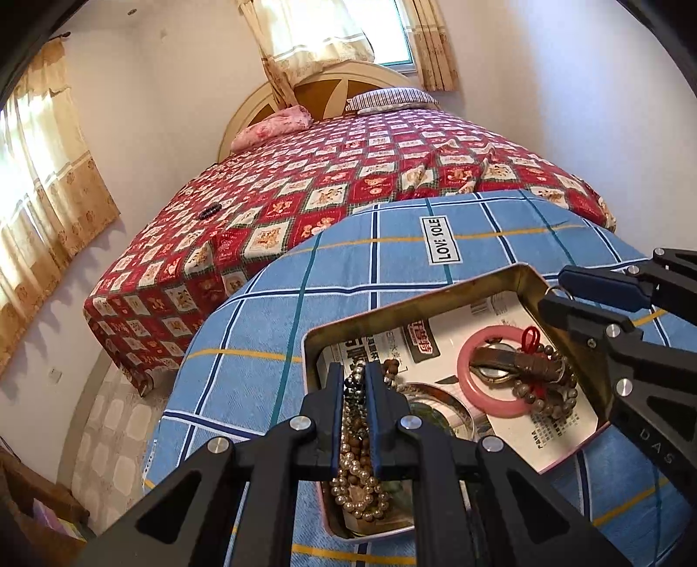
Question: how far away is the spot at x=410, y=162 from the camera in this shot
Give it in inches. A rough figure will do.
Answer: 21 in.

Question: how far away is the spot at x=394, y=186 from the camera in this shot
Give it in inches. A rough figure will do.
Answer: 18 in.

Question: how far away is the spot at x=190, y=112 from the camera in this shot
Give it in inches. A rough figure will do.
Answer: 66 in.

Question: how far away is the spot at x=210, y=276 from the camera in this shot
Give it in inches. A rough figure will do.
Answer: 20 in.

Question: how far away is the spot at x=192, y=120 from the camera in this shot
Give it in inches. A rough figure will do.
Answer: 68 in.

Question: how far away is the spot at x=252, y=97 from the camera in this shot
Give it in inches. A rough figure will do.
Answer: 65 in.

